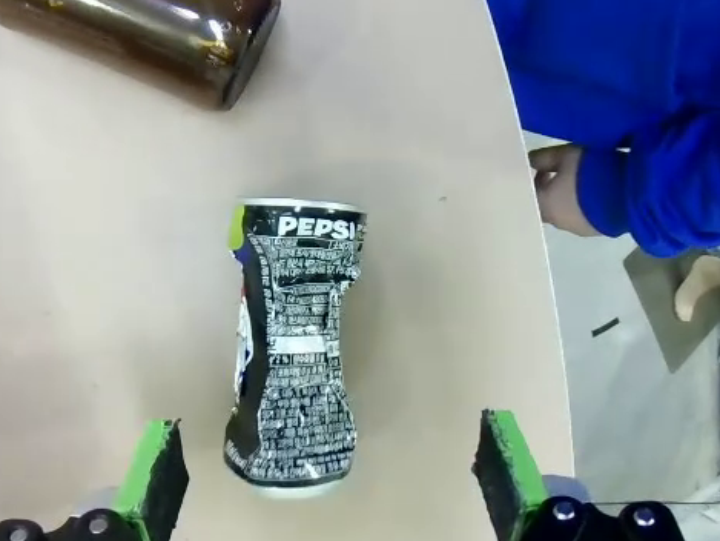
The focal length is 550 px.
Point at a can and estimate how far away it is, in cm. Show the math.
Location: (292, 434)
Edges: (286, 490), (299, 200)
Size in pixels = sqrt((299 - 286)^2 + (490 - 200)^2) = 290 px
Physical size: about 10.1 cm
Depth = focal length * physical size / size in pixels = 550 * 10.1 / 290 = 19.2 cm
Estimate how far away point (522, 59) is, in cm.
31.0
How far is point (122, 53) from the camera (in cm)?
18.1
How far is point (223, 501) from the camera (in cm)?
23.6
